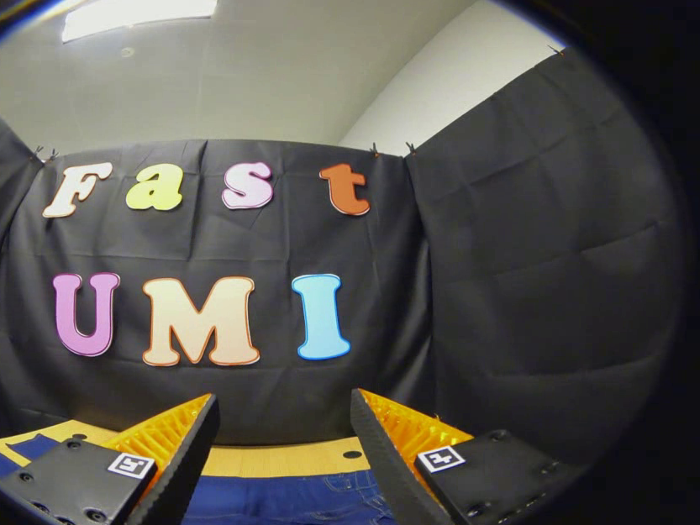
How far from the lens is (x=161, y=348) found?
1.768 ft

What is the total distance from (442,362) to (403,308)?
0.903 feet

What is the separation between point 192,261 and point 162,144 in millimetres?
528

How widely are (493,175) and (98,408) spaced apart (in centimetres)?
148.9

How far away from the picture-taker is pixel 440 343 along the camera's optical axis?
878 millimetres

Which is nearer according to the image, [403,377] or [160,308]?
[160,308]

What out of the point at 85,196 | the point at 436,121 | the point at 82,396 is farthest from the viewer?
the point at 436,121

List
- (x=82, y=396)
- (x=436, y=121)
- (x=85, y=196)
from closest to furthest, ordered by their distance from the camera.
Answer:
(x=82, y=396)
(x=85, y=196)
(x=436, y=121)

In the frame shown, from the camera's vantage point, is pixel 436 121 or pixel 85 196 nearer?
pixel 85 196

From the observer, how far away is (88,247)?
0.504 meters

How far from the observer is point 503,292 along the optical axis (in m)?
0.732

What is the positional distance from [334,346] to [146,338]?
0.528 meters

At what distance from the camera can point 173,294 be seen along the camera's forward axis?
1.951 feet

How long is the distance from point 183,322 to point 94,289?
304 millimetres

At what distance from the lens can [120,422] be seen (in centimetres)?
41.8

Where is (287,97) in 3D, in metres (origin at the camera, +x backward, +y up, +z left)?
(-1.544, 1.356, 0.350)

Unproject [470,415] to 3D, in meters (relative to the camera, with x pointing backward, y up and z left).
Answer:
(-0.737, -0.584, -0.471)

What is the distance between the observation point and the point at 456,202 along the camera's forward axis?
2.924 feet

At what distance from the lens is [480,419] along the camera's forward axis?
698mm

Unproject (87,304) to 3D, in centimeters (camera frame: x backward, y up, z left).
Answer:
(-46.7, -12.8, 71.6)

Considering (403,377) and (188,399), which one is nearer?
(188,399)

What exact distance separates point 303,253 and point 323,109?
161.5 cm

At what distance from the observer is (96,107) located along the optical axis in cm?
92.8
